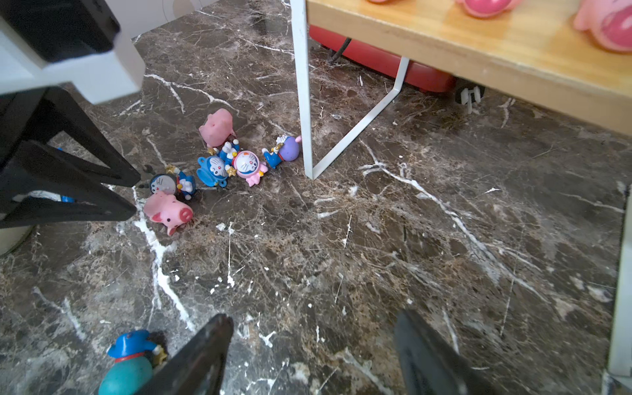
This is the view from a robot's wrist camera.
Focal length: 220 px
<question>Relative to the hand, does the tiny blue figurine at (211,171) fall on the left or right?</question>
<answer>left</answer>
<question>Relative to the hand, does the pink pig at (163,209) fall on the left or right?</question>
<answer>left</answer>
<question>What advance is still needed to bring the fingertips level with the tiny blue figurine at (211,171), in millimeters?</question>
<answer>163 mm</answer>
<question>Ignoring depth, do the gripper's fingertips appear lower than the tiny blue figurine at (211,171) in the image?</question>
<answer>yes</answer>
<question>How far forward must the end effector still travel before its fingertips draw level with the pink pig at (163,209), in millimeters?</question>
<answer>122 mm</answer>
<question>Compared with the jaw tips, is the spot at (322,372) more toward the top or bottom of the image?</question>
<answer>bottom</answer>
